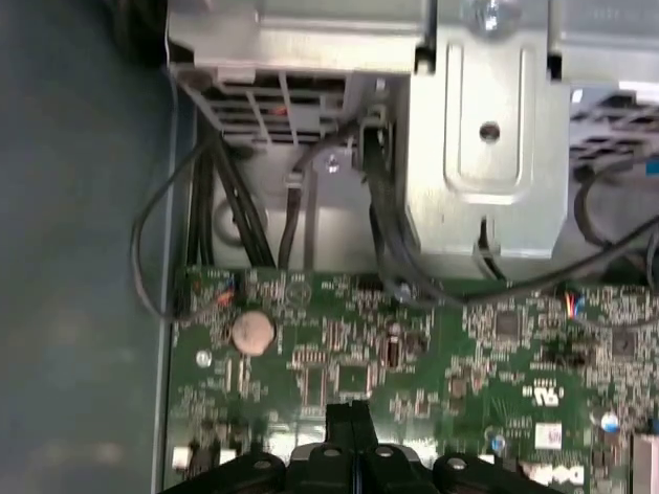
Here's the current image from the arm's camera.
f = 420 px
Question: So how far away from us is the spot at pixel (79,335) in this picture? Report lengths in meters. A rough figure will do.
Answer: 0.13 meters.

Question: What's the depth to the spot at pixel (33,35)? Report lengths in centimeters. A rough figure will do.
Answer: 10 centimeters.

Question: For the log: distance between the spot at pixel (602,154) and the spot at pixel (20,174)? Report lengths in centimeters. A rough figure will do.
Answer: 23 centimeters.

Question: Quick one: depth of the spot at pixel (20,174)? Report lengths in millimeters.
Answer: 97 millimeters.

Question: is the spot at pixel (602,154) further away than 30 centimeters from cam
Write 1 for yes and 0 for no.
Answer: 0

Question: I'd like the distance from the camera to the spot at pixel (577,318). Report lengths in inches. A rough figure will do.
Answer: 8 inches.

